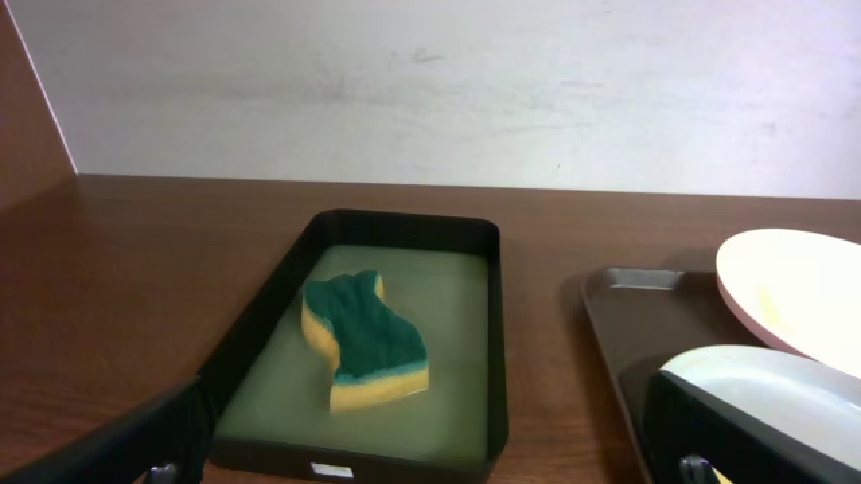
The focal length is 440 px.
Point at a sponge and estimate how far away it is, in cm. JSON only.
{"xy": [369, 343], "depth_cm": 29.9}
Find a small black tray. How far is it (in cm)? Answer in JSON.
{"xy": [351, 227], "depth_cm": 46.5}
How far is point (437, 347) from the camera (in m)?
0.341
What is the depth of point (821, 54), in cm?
52.4
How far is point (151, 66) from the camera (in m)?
0.578
